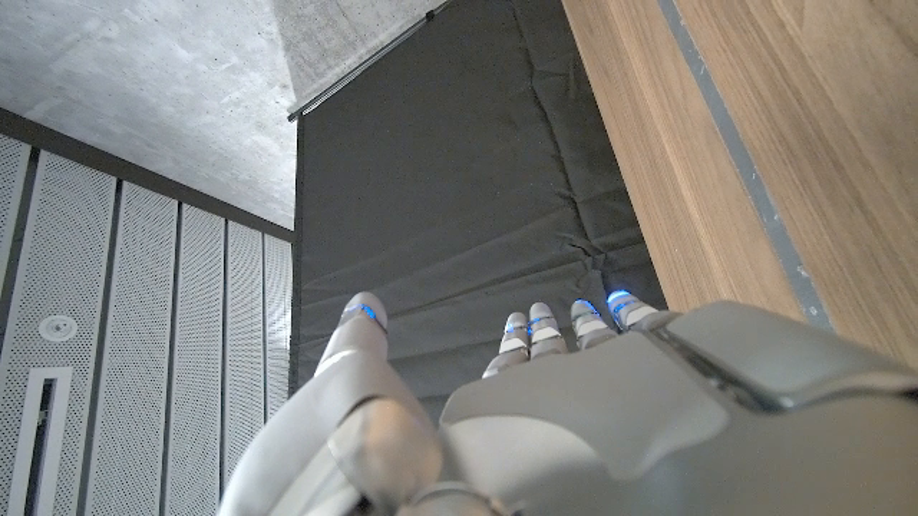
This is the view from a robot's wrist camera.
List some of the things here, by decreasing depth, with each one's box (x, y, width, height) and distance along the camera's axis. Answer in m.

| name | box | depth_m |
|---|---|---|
| black fabric backdrop | [291, 0, 373, 419] | 0.740 |
| wooden panel | [564, 0, 238, 320] | 0.299 |

